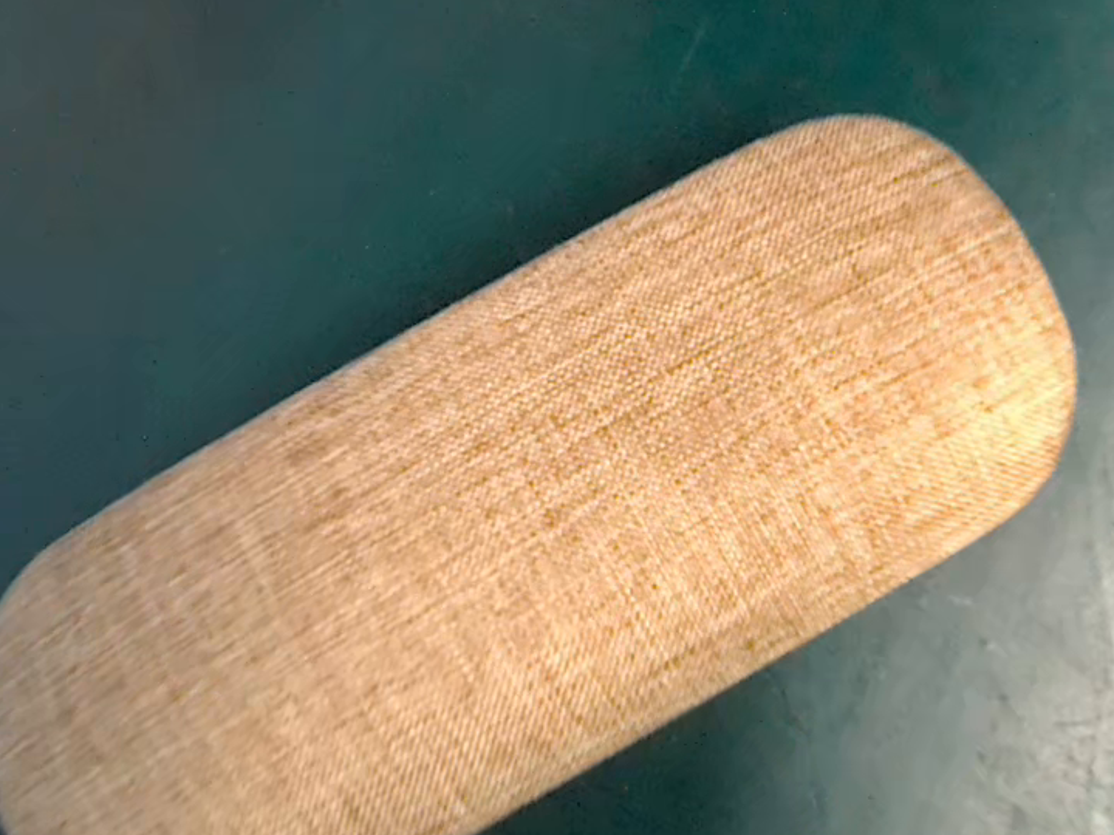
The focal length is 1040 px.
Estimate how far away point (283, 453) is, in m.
0.140
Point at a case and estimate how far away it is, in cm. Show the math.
Pixel: (539, 538)
Edges: (397, 337), (634, 743)
Span in pixels = sqrt((634 - 397)^2 + (743 - 337)^2) = 470 px
Physical span: about 5.9 cm
Depth = focal length * physical span / span in pixels = 1040 * 5.9 / 470 = 13.1 cm
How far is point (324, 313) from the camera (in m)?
0.176
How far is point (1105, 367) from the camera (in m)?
0.166
